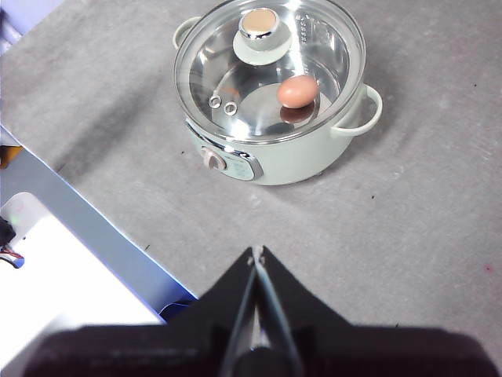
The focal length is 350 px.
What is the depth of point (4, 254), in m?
0.537
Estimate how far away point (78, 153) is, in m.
0.598
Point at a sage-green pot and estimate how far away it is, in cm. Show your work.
Position in the image: (271, 156)
Edge pixels: (184, 114), (365, 60)
Apparent span = sqrt((365 - 184)**2 + (114 - 60)**2) = 189 px
True span ~ 22.4 cm
Depth = focal length * true span / apparent span = 350 * 22.4 / 189 = 41.5 cm
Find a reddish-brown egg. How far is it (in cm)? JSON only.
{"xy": [298, 92], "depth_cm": 44.9}
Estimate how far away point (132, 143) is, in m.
0.591
